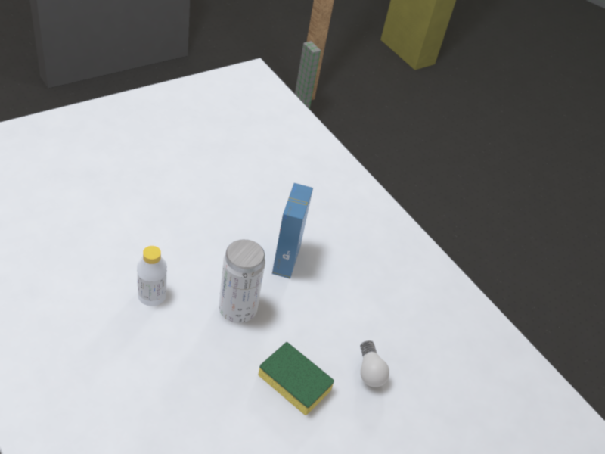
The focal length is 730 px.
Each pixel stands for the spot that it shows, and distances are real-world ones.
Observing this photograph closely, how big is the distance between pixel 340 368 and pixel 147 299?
13.97 inches

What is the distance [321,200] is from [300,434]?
53.6cm

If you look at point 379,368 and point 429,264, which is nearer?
point 379,368

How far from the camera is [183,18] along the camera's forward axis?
2833 mm

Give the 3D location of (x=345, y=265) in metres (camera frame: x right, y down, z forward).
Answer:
(0.084, 0.074, 1.410)

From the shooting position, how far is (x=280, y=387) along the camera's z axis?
1.182m

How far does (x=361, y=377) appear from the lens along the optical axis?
3.994 feet

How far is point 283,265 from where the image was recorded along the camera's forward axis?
4.407ft

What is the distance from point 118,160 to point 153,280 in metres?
0.392

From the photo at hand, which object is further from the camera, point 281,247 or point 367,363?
point 281,247

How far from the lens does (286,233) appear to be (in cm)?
128.1

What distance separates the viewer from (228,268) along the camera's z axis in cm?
118.8

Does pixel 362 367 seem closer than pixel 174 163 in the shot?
Yes

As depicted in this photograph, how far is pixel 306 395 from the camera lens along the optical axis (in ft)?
3.832

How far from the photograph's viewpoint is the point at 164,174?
4.945 ft

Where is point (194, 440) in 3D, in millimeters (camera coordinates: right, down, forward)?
(-166, 327, 1121)

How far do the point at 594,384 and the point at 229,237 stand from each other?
132.4cm
